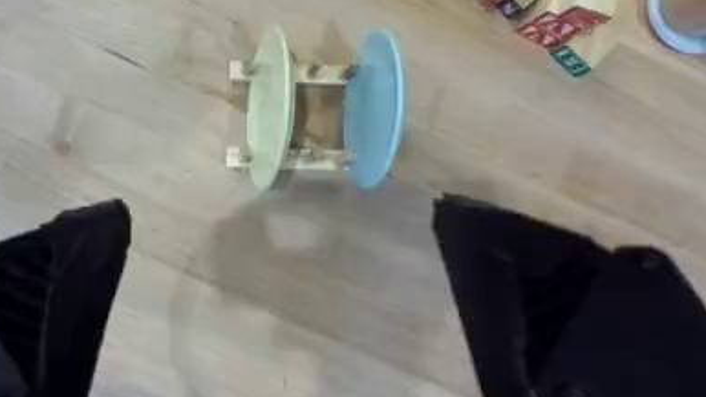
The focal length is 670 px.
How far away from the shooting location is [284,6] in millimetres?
530

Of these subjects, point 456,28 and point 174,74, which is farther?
point 456,28

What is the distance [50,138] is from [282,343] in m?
0.24

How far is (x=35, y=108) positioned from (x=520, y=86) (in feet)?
1.28

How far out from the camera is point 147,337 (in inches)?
20.03

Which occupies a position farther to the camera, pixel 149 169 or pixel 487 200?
pixel 487 200

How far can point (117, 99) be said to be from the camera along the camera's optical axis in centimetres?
50.6

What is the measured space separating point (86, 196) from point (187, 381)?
163 mm

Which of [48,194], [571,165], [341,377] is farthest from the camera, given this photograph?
[571,165]

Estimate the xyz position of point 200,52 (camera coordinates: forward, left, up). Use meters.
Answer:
(0.518, 0.121, 0.116)

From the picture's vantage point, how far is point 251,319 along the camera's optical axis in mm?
523

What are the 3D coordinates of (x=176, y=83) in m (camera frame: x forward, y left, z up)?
(0.514, 0.140, 0.091)

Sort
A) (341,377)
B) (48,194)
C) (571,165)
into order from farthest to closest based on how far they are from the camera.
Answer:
1. (571,165)
2. (341,377)
3. (48,194)

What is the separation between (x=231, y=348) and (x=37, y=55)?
275mm

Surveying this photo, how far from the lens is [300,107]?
1.745ft

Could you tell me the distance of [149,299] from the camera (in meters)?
0.51

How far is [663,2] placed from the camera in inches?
22.29

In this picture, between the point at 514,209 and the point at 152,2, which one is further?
the point at 514,209

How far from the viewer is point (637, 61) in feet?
1.91

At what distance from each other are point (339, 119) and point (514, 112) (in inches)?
5.70

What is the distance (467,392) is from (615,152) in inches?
9.07

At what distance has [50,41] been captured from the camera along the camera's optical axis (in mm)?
497

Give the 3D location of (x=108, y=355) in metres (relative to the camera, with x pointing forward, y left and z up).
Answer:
(0.503, 0.188, -0.121)
